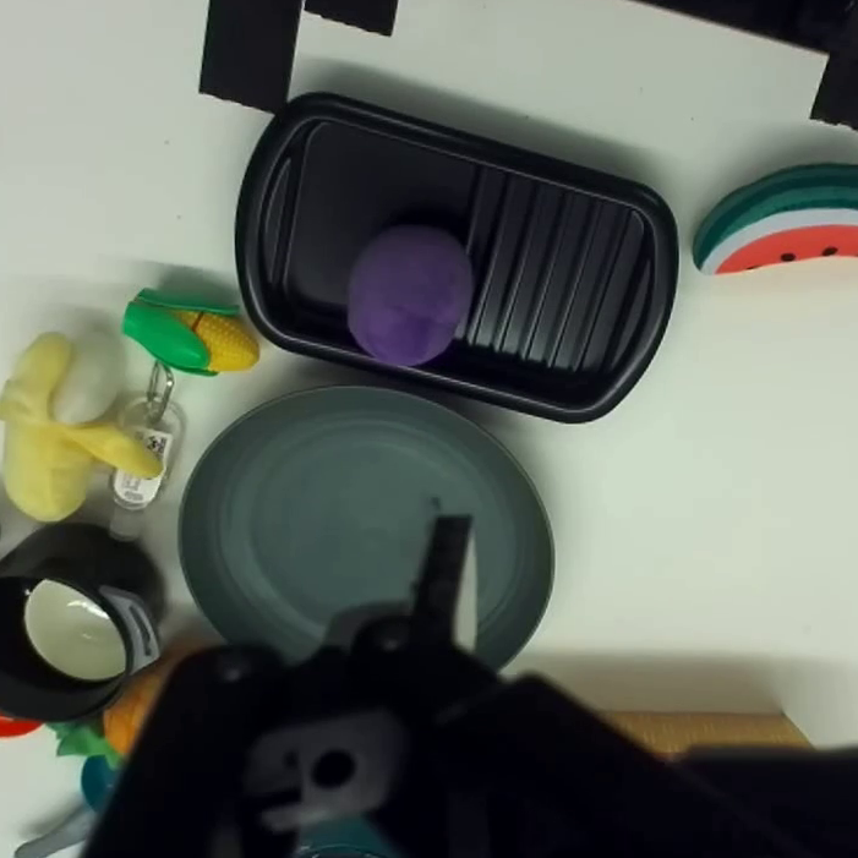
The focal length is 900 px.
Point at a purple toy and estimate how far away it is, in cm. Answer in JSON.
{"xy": [409, 296], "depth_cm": 49.9}
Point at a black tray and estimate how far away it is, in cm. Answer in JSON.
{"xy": [559, 288], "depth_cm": 54.6}
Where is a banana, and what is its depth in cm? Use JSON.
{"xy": [44, 474], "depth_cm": 54.4}
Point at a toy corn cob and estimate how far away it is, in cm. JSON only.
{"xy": [189, 334], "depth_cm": 53.5}
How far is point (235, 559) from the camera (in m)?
0.630
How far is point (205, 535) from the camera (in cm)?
60.9
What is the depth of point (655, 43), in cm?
49.4
